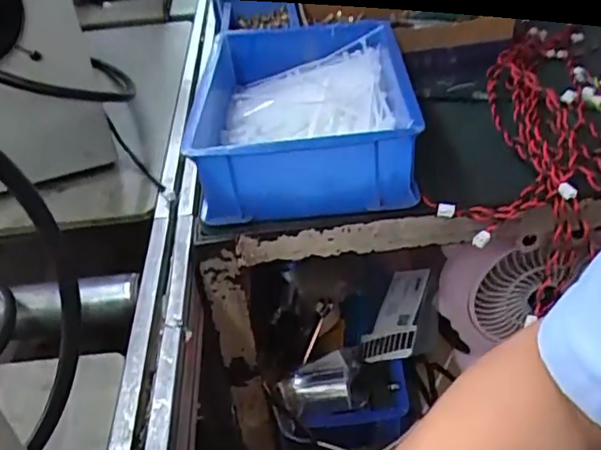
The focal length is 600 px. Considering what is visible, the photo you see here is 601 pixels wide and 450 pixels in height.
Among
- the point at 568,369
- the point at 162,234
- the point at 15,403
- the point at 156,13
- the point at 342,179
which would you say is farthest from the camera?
the point at 156,13

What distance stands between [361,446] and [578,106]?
19.68 inches

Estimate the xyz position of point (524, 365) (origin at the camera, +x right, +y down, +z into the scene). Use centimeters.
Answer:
(12.7, 8.0, 34.0)

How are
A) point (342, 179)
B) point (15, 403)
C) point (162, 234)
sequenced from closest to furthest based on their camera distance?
point (15, 403) → point (342, 179) → point (162, 234)

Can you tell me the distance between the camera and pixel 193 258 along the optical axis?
550 mm

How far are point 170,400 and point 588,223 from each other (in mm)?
407

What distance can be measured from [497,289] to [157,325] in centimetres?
48.1

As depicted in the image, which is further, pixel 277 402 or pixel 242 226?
pixel 277 402

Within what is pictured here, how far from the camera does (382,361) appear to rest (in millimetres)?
825

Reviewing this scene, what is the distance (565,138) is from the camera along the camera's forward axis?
60.9 cm

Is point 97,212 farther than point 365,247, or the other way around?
point 97,212

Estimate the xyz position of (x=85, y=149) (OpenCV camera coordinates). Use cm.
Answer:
(-23.9, -8.5, 67.0)

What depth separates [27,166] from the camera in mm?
676

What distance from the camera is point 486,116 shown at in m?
0.762

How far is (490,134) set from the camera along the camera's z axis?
0.778 m

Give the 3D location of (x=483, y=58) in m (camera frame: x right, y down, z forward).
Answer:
(0.250, -0.228, 0.824)

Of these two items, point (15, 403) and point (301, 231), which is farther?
point (301, 231)

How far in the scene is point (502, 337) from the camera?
32.70 inches

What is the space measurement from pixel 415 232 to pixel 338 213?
75mm

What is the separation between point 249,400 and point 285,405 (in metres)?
0.062

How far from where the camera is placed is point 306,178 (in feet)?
1.711

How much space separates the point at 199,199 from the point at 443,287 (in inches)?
14.53

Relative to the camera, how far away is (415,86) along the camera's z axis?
74.7 centimetres
